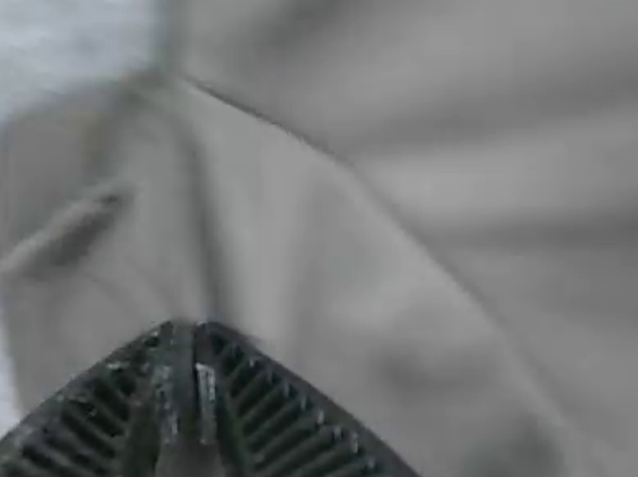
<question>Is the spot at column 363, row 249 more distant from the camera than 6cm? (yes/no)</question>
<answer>yes</answer>
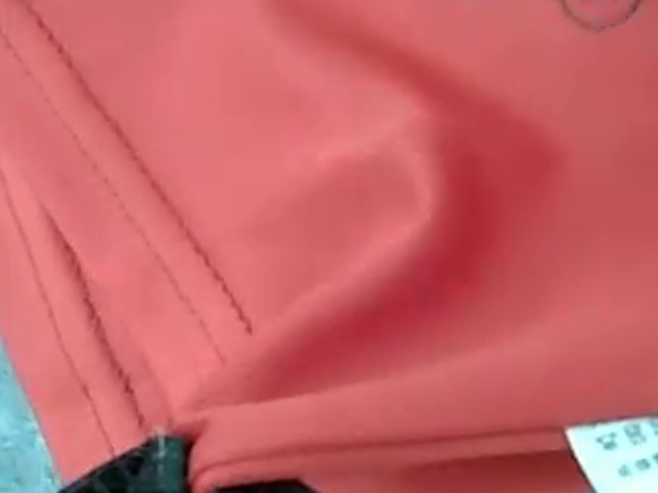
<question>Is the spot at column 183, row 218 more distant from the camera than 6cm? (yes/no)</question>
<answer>yes</answer>
